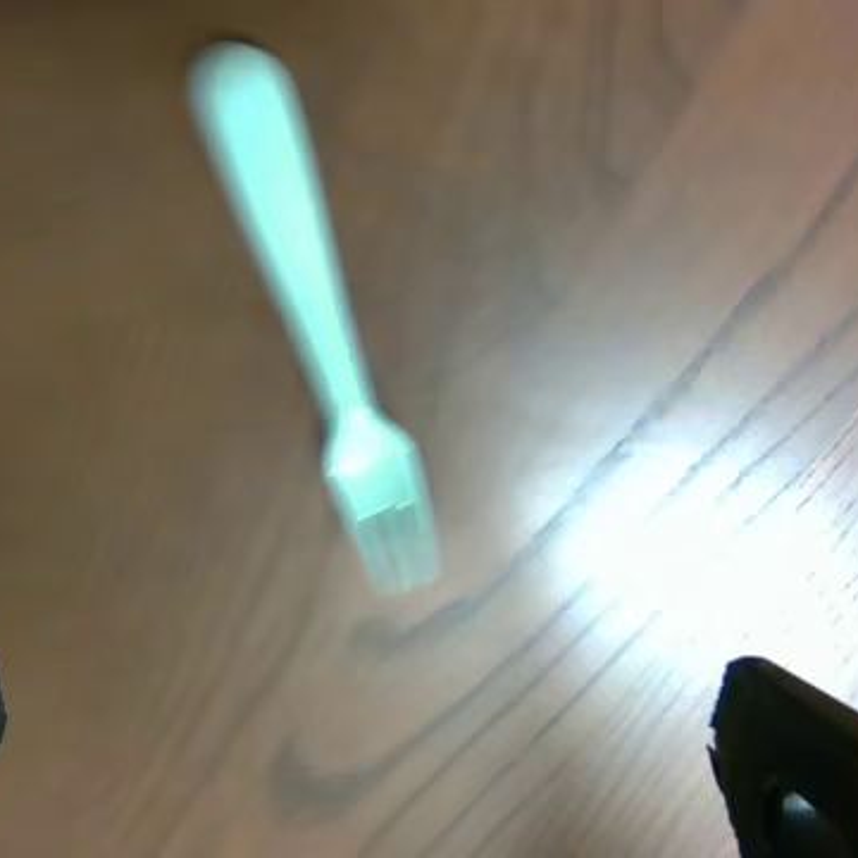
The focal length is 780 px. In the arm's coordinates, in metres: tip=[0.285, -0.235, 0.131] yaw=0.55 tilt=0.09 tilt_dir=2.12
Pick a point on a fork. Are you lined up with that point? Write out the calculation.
Fork: at (244, 94)
Where the gripper would land: (353, 388)
Error right in the picture ≈ -0.028 m
Error up in the picture ≈ 0.079 m
Picture right, in the arm's axes = (cos(yaw), sin(yaw)) = (cos(0.55), sin(0.55)) = (0.853, 0.523)
Picture up, in the arm's axes = (-sin(yaw), cos(yaw)) = (-0.523, 0.853)
Move = error right × picture right + error up × picture up = -0.028 × (0.853, 0.523) + 0.079 × (-0.523, 0.853) = (-0.065, 0.053) m
New position = tip + move = (0.285, -0.235) + (-0.065, 0.053) = (0.220, -0.182) m
Distance to move = √((-0.065)² + 0.053²) = 0.084 m
Lined up (within 0.02 m)? 0.084 ≥ 0.02, so no
